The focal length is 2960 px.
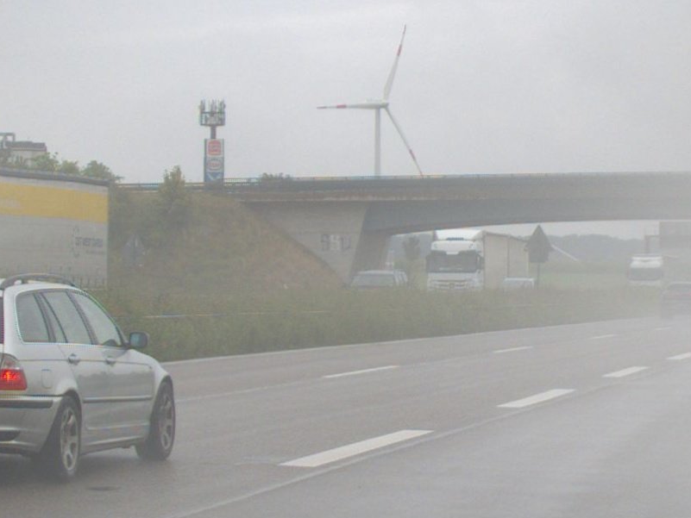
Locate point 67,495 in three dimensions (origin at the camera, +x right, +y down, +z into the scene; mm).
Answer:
(-1802, 1523, 19162)

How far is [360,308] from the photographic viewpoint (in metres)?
67.1

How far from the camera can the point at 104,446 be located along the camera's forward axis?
2082cm

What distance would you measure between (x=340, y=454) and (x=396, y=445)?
59.7 inches

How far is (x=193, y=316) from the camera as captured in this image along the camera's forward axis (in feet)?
171

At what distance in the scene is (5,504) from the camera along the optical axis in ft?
60.0

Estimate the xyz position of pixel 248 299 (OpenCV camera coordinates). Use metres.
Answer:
(-1.93, 0.80, 59.18)

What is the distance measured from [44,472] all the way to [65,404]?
1814 millimetres

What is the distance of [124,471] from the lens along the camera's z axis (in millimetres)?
20745

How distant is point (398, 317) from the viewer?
70.7 metres

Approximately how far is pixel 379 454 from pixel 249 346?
31184 mm

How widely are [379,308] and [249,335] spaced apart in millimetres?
13381

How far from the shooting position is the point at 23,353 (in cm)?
1899

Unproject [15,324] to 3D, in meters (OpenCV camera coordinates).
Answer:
(-2.05, 0.41, 18.42)

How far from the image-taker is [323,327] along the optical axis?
62.1m

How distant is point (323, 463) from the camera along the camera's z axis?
22.7 metres

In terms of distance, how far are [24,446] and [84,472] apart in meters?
2.11
